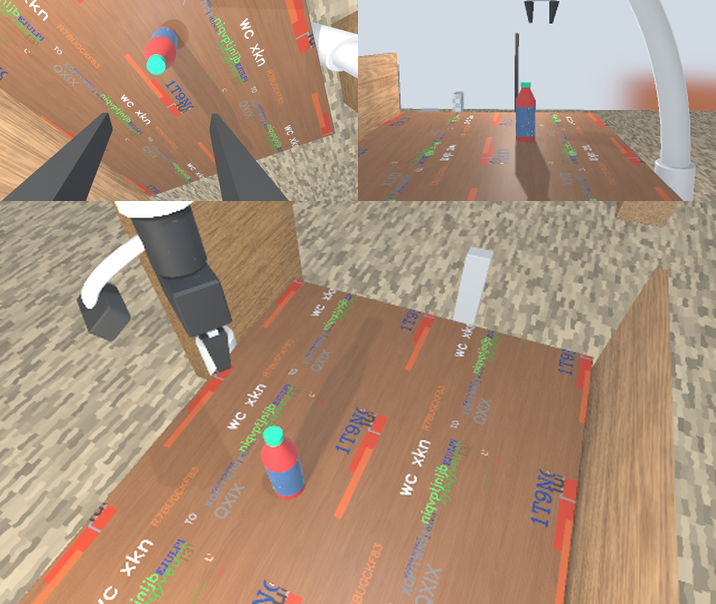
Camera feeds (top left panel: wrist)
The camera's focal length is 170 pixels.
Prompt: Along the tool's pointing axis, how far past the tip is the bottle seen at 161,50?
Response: 0.201 meters.

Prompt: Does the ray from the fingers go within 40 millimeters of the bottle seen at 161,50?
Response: Yes.

